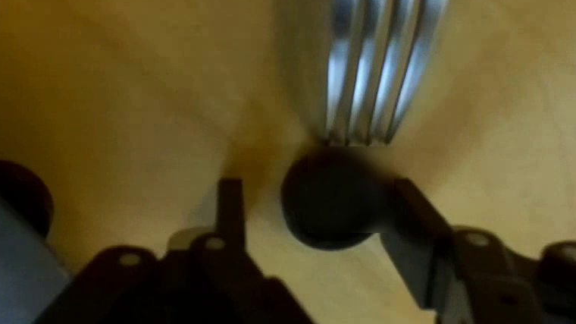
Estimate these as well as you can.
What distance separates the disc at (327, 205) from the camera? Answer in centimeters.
15.9 cm

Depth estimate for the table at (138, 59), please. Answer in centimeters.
14.8 cm

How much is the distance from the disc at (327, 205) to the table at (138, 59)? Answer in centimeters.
6.7 cm

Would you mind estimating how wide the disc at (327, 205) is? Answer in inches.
1.2 in

